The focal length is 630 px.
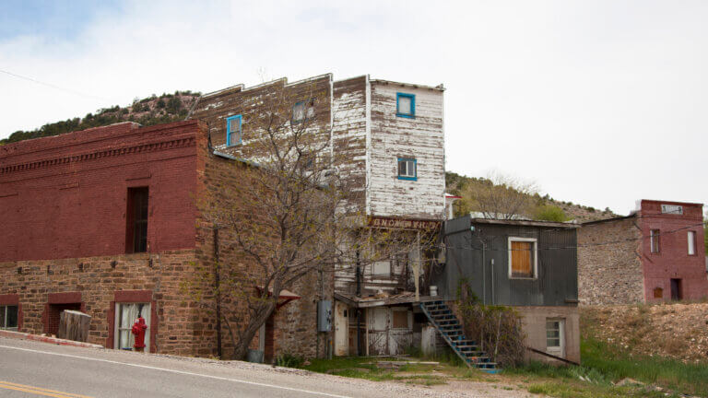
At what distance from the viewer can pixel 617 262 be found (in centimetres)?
4000

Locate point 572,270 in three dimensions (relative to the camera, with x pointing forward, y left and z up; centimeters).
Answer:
(2616, -911, -297)

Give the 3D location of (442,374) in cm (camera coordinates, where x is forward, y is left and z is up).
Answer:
(1969, -279, -550)

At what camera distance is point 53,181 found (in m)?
21.0

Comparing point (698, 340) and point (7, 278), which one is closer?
point (7, 278)

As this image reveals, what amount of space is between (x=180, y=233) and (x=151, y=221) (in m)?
1.20

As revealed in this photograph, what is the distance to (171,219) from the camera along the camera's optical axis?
59.8 feet

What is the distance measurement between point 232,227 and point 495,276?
37.2 feet

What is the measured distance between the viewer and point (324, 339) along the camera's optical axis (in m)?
24.8

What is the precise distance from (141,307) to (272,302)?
3.99 meters

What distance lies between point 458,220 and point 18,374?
18.4m

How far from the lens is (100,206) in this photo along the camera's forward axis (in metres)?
19.7

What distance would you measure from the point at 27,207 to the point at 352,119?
561 inches

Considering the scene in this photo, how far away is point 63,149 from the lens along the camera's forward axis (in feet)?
67.9

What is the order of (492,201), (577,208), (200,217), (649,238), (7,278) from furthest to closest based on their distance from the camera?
(577,208) → (492,201) → (649,238) → (7,278) → (200,217)

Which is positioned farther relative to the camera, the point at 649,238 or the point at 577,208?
the point at 577,208

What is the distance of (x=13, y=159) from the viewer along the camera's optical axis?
21.9 m

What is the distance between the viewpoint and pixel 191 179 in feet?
59.2

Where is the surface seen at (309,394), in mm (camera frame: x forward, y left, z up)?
(11047, 786, -3443)

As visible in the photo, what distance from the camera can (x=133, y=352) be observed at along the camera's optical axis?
51.7 feet

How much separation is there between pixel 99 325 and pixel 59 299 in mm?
2050

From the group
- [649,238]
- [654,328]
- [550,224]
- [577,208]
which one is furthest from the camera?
[577,208]

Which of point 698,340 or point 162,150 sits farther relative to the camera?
point 698,340
